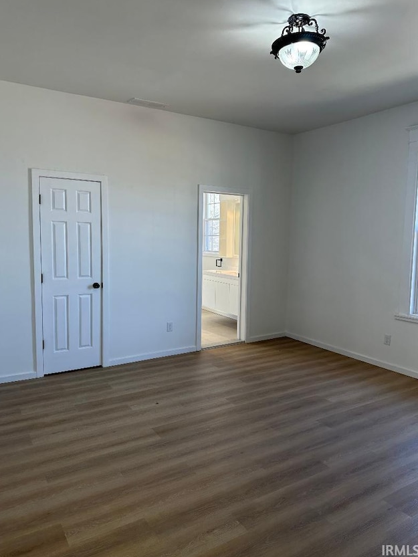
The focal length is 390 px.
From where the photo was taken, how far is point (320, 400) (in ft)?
12.3

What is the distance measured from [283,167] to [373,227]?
1.71m

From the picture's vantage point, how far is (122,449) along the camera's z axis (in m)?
2.85

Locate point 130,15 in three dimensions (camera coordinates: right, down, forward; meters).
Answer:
(-0.52, -1.72, 2.54)

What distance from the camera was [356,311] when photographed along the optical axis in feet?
16.5

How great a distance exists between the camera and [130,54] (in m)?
3.13

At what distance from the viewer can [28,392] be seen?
3811 mm

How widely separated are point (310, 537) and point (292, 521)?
0.45 ft

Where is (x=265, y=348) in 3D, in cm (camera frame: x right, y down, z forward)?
(80, 98, 550)

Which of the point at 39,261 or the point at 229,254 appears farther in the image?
the point at 229,254

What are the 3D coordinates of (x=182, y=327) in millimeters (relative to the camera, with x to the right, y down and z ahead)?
(-340, 645, 5098)

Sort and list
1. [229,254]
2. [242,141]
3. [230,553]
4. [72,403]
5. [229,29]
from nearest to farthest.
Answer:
[230,553] < [229,29] < [72,403] < [242,141] < [229,254]

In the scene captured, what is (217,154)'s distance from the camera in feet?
16.8

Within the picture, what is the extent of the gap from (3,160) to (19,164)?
0.14 metres

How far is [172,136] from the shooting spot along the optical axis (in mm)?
4734

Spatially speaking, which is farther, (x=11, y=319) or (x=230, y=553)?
(x=11, y=319)

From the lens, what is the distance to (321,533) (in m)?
2.07

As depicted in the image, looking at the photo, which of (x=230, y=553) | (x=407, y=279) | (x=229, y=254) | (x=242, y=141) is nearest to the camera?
(x=230, y=553)

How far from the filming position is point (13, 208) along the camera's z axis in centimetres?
391

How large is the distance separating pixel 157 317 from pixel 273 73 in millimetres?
2958

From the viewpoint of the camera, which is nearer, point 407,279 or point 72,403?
point 72,403

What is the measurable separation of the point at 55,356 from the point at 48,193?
174 centimetres

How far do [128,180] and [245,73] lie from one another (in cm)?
176
